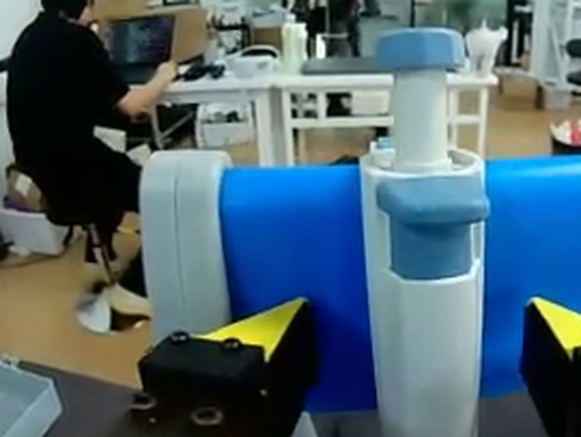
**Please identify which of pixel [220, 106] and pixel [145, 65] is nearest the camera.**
pixel [145, 65]

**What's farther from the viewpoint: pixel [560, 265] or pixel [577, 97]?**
pixel [577, 97]

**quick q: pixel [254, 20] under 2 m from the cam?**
no

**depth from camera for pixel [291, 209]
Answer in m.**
about 0.11 m

